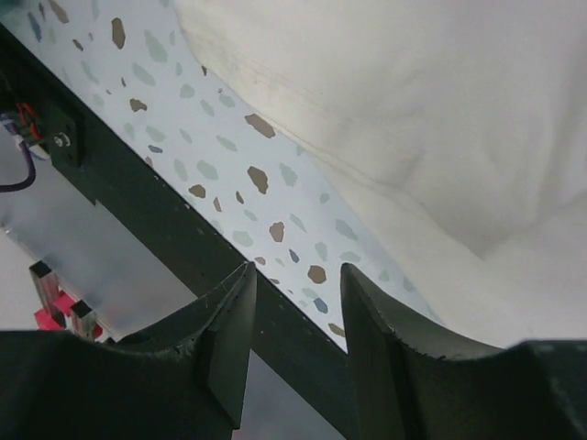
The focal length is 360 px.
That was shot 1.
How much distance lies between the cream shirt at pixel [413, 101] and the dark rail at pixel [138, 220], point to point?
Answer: 291mm.
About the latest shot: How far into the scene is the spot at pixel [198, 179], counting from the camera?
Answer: 268mm.
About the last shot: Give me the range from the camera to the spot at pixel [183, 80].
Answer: 218mm.
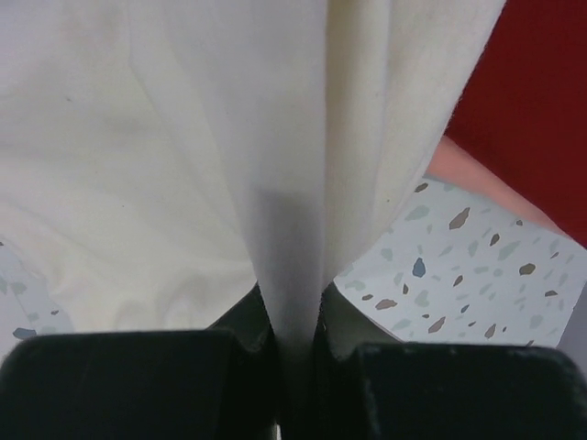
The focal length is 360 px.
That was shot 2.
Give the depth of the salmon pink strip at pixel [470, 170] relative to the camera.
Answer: 219mm.
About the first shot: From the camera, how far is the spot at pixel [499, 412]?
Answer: 37mm.
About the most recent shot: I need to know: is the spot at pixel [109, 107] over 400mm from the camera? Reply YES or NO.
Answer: NO.
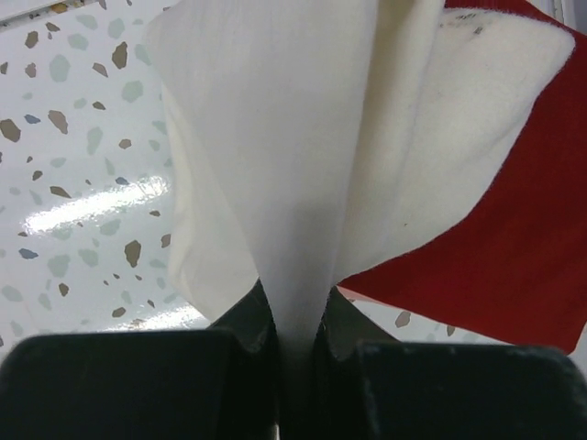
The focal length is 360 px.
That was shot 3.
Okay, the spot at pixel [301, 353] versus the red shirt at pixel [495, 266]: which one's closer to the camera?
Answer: The spot at pixel [301, 353].
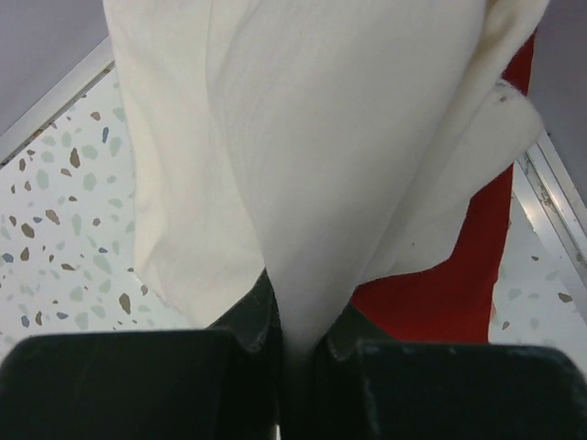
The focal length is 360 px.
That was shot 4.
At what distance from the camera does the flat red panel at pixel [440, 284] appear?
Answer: 245mm.
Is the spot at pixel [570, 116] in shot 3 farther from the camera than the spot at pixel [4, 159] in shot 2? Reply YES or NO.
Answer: YES.
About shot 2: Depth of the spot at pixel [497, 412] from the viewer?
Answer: 29mm.
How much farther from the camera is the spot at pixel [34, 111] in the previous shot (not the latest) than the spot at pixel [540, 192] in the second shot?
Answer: 80mm.
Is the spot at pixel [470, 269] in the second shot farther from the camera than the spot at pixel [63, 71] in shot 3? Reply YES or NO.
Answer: YES.
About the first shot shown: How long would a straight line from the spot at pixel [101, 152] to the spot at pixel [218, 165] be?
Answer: 145mm.
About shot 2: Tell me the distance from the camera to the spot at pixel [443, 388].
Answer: 30mm.
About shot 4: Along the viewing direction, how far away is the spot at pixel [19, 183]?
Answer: 392mm.
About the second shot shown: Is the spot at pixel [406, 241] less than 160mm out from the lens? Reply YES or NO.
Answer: NO.
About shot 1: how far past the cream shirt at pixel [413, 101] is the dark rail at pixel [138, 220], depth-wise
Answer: 200mm.
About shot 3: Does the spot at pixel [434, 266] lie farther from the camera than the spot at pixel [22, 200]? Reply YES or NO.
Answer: NO.
